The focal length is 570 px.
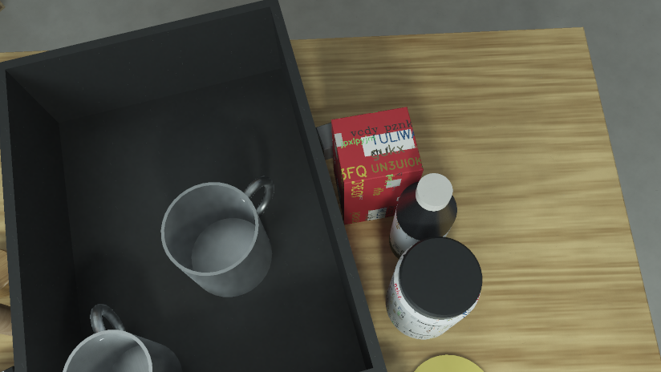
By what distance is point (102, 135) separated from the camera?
683mm

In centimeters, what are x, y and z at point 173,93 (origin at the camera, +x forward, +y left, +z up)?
(69.9, 19.3, 11.4)

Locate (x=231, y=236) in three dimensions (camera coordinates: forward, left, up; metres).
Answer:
(0.629, 0.110, -0.056)

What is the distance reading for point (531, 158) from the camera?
0.663 m

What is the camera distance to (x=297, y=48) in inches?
28.57

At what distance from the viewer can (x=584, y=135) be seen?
26.45 inches

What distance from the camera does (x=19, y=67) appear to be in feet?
1.921

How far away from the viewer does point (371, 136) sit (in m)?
0.537

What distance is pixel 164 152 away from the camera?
0.673 m

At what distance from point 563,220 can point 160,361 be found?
17.66 inches

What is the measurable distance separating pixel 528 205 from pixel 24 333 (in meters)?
0.520

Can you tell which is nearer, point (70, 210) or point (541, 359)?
point (541, 359)

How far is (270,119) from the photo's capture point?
68.6cm

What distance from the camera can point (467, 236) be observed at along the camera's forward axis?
63.0 centimetres

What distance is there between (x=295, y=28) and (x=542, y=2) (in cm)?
68.3

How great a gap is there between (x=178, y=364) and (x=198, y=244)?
12.7 centimetres

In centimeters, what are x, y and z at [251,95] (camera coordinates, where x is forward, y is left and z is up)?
(69.9, 9.7, 11.2)

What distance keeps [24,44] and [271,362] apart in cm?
137.5

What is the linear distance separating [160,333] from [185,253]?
0.287ft
